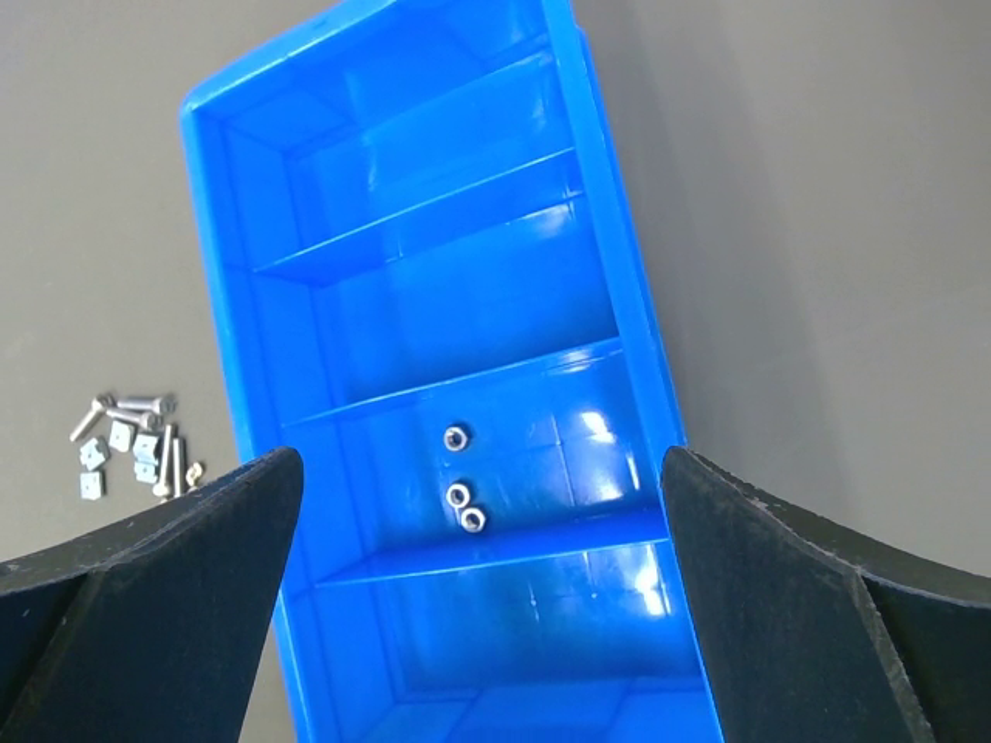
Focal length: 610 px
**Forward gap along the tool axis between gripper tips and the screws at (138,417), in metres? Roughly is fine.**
around 0.17 m

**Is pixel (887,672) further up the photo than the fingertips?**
no

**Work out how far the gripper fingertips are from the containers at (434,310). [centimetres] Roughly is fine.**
around 20 cm

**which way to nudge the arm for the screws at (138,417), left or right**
left

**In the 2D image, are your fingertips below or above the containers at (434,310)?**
below

